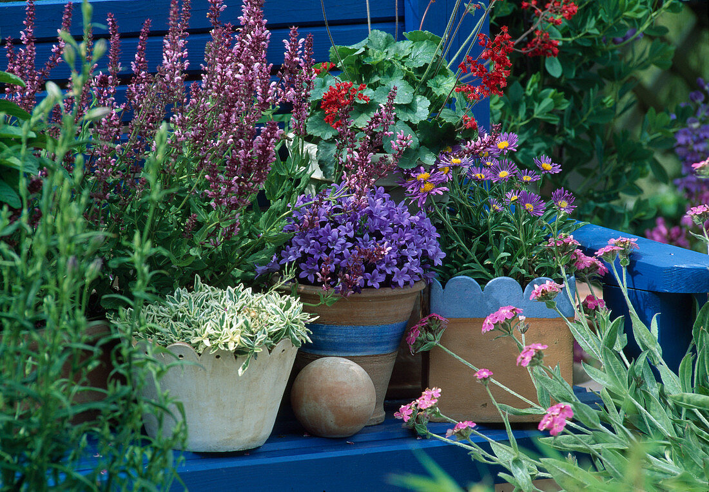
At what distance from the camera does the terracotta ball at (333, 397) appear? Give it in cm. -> about 119.1 cm
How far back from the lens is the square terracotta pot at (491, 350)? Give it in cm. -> about 127.5 cm
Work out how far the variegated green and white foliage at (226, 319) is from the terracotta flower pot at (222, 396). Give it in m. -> about 0.090 m
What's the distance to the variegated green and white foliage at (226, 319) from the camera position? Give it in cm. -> about 112.5 cm
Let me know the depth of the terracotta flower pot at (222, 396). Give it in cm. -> about 113.3 cm
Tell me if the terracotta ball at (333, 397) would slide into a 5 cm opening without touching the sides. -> no
